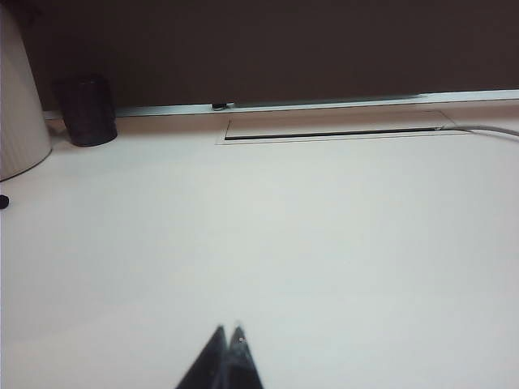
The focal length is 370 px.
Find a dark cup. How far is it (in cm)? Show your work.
Location: (87, 109)
Edges: (63, 118), (112, 101)
Size in the image = √((112 - 63)² + (118 - 101)²) = 52 px
Actual size ≈ 7.7 cm
Depth = focal length × actual size / size in the image = 370 × 7.7 / 52 = 54.8 cm
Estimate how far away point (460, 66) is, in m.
0.594
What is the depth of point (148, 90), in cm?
64.9
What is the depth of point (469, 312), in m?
0.254
